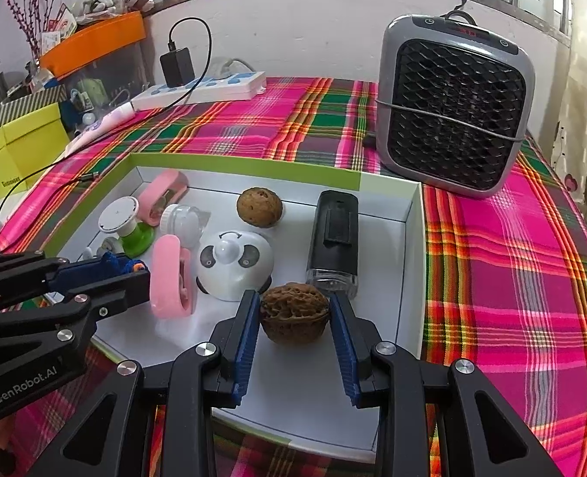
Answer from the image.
Guess how far the grey heater at x=454, y=105 is from the lens. In cm, please. A rough figure will do.
14
Which is the far one, point x=262, y=107 or the wrinkled brown walnut at x=294, y=317?
point x=262, y=107
how far apart the wrinkled brown walnut at x=294, y=317 and the grey heater at x=454, y=105
In cm, please. A rough figure will do.
16
What's the length of the vector from point x=234, y=56 to point x=113, y=215 (cm)? A rough figure will do.
48
Compare the depth of point x=113, y=215 and point x=378, y=403. Which is farther?
point x=113, y=215
Give me the range from the camera to point x=206, y=330. In cm, please. A rough figure will do.
13
Give the 3D distance separating point x=207, y=126 and point x=206, y=330. In cm, please. A rough figure will do.
25
